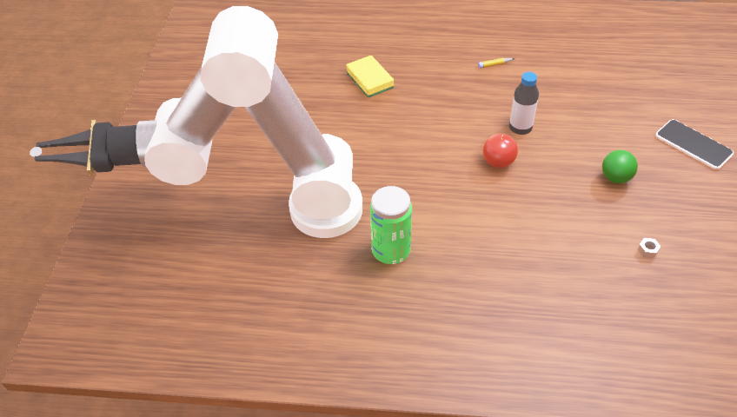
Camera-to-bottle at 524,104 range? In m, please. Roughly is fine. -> around 1.5 metres
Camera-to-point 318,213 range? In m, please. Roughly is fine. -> around 1.3 metres
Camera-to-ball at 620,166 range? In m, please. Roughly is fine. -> around 1.4 metres
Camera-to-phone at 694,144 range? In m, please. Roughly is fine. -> around 1.5 metres
